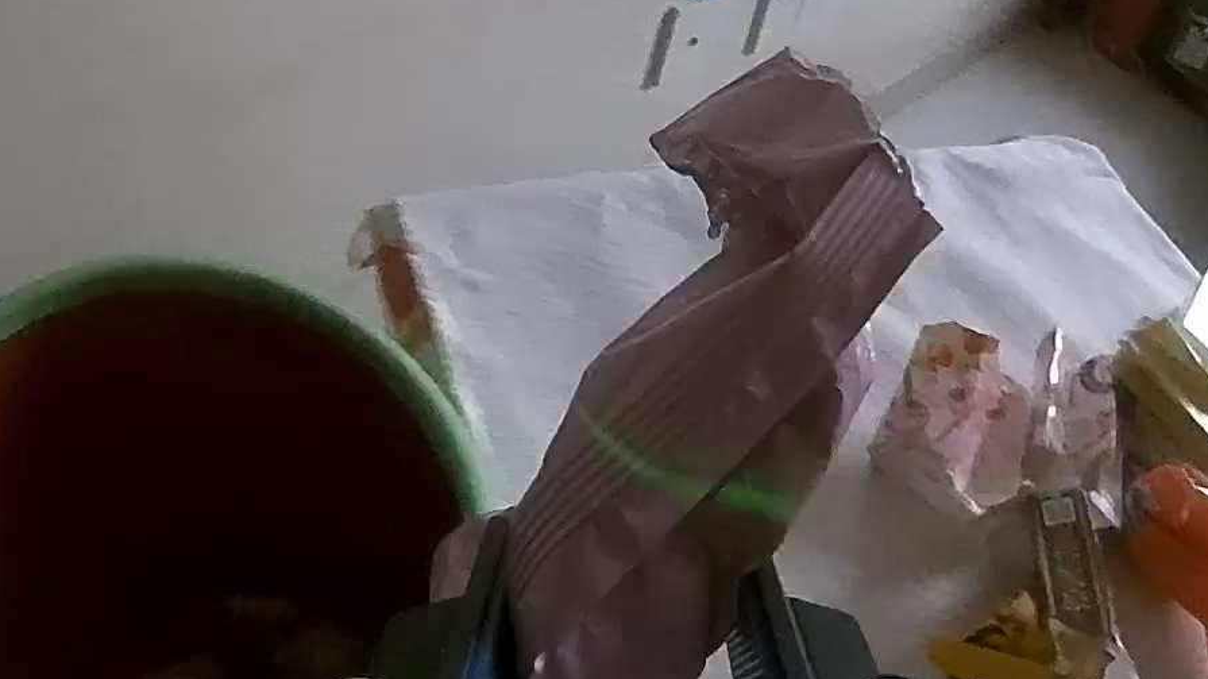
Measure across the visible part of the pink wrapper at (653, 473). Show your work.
Physical span ≈ 3.1 cm
Edge pixels: (558, 431), (785, 532)
Apparent span = √((785 - 558)² + (532 - 431)²) = 248 px
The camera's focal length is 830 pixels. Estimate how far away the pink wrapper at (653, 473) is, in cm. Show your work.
Distance = focal length × physical span / apparent span = 830 × 3.1 / 248 = 10.4 cm
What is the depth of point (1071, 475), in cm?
31.0
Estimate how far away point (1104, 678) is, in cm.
23.6
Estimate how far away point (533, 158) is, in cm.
70.0
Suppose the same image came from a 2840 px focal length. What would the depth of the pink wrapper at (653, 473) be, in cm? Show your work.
Distance = focal length × physical span / apparent span = 2840 × 3.1 / 248 = 35.5 cm
